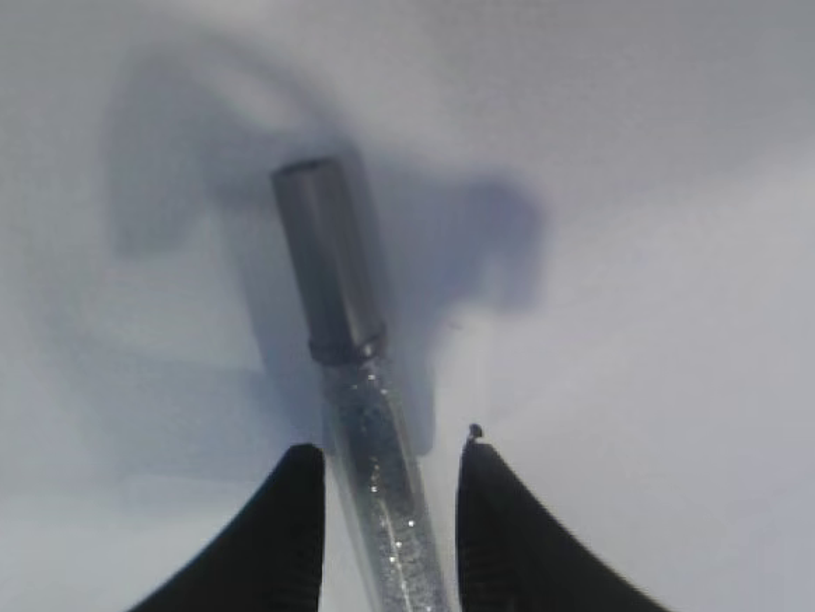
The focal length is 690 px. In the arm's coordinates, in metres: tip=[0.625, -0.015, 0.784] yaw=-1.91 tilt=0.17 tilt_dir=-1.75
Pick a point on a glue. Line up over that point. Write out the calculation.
Glue: at (367, 462)
Spot straight below the gripper: (384, 466)
Error right in the picture ≈ -0.003 m
Error up in the picture ≈ 0.001 m
Picture right, in the arm's axes = (cos(yaw), sin(yaw)) = (cos(-1.91), sin(-1.91)) = (-0.333, -0.943)
Picture up, in the arm's axes = (-sin(yaw), cos(yaw)) = (0.943, -0.333)
Move = error right · picture right + error up · picture up = -0.003 · (-0.333, -0.943) + 0.001 · (0.943, -0.333) = (0.002, 0.002) m
New position = tip + move = (0.625, -0.015) + (0.002, 0.002) = (0.627, -0.013) m
Distance to move = √(0.002² + 0.002²) = 0.003 m
Lined up before the move (within 0.02 m)? 0.003 < 0.02, so yes
